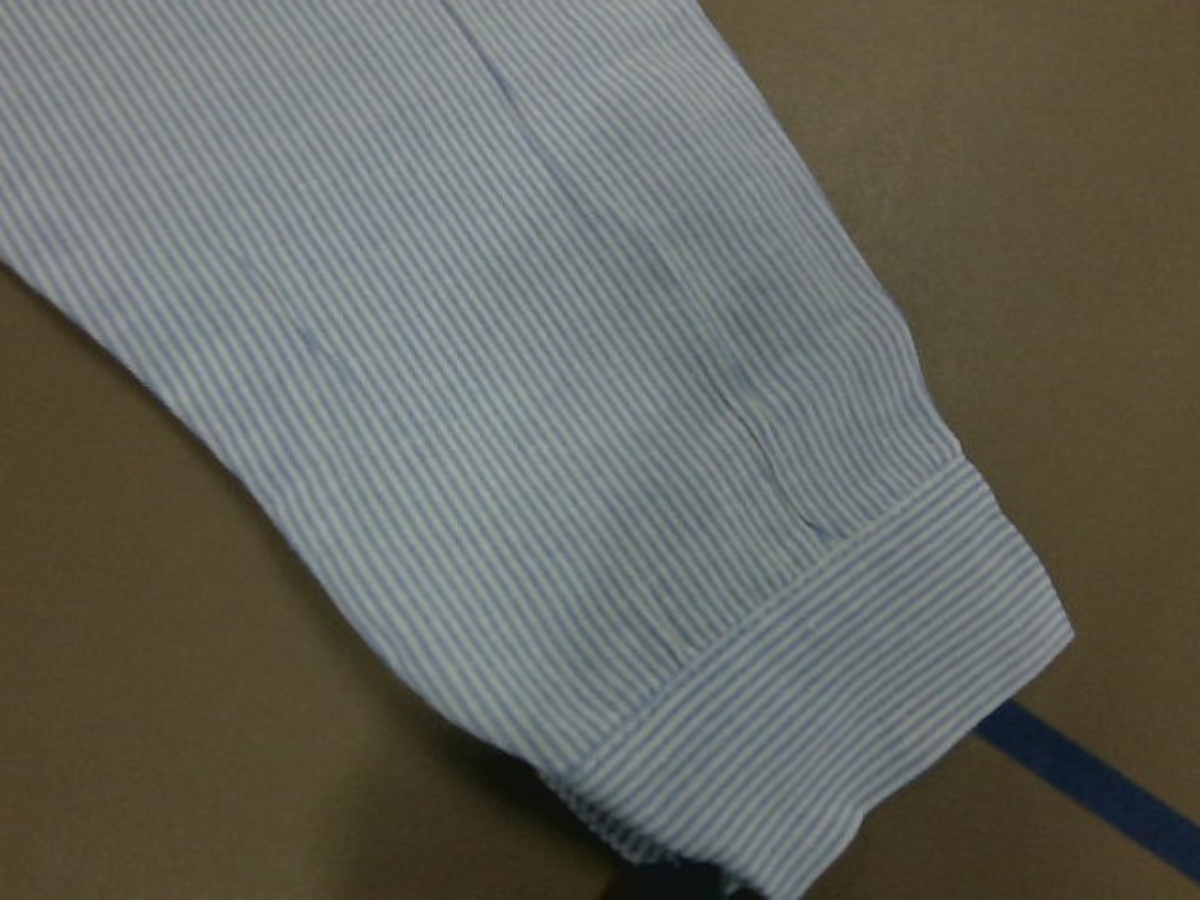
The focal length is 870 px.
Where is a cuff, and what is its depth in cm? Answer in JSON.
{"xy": [752, 767], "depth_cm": 15.7}
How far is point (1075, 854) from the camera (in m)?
0.167
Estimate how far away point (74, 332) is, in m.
0.164
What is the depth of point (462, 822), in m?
0.153
